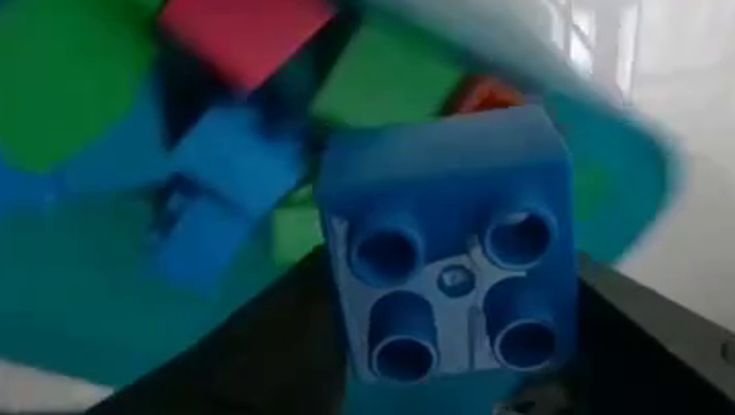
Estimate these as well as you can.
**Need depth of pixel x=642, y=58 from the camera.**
Around 21.7 centimeters

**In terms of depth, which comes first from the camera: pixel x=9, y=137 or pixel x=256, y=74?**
Pixel x=9, y=137

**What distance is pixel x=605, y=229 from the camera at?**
Around 17.2 centimeters

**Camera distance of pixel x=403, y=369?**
Around 9.0 centimeters

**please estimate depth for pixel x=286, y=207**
Around 19.7 centimeters

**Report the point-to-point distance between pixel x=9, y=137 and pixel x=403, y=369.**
Around 10.2 centimeters

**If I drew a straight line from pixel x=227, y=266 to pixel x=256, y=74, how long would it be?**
Around 6.4 centimeters

